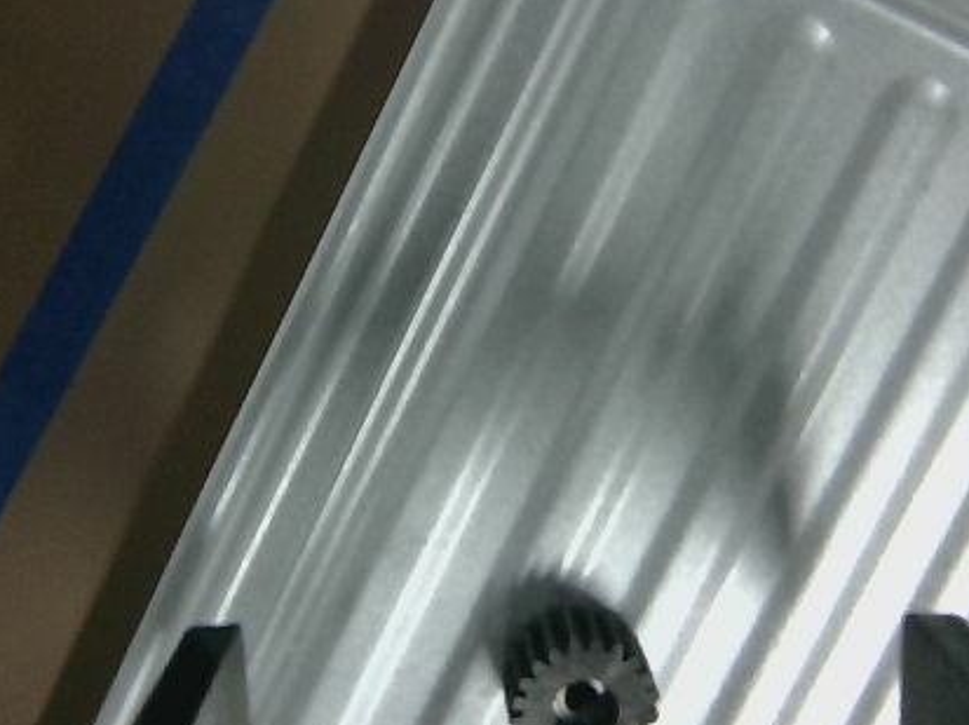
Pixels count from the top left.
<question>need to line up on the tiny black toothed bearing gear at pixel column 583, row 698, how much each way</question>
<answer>0.2 centimeters right, then 0.5 centimeters down</answer>
